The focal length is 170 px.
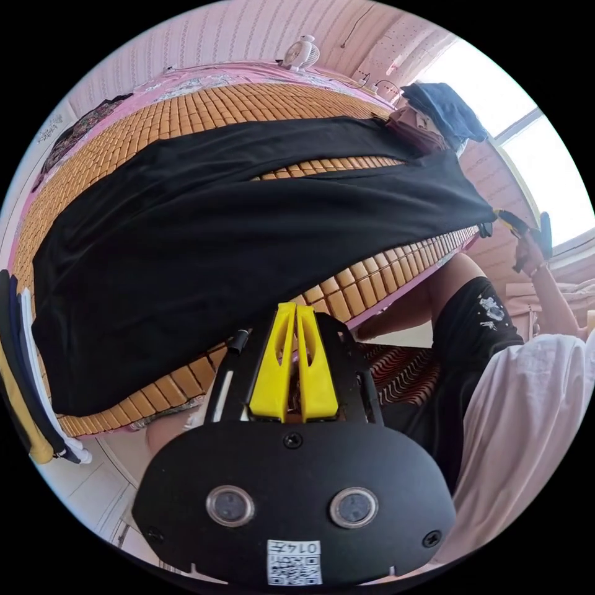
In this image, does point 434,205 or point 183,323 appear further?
point 434,205

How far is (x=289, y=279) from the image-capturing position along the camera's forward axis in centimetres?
20.7

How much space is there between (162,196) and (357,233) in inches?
11.23

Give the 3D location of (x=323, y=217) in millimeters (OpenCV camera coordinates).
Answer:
(35, -121, 227)

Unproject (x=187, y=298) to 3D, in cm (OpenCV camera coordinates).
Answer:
(-12.4, -0.5, 17.1)

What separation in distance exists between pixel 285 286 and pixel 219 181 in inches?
7.34

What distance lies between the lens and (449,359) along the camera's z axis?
0.290m

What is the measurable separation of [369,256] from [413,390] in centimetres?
28.6

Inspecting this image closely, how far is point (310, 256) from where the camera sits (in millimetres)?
218

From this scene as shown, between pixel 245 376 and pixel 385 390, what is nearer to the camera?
pixel 245 376

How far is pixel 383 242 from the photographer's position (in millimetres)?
259

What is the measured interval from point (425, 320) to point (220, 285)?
685 millimetres

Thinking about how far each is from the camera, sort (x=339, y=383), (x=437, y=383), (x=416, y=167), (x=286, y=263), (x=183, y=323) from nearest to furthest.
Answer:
(x=339, y=383) → (x=183, y=323) → (x=286, y=263) → (x=437, y=383) → (x=416, y=167)

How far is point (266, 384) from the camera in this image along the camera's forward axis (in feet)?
0.226

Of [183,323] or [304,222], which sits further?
[304,222]

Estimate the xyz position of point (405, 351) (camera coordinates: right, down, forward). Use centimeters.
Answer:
(30.5, 13.9, 43.4)

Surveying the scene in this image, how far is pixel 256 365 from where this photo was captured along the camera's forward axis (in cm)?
7.6

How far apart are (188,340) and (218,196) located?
17.5 centimetres

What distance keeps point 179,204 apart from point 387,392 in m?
0.492

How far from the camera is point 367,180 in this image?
0.277m

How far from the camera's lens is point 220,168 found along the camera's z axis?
0.670ft

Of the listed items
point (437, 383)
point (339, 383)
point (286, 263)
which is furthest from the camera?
point (437, 383)

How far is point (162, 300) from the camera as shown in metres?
0.161
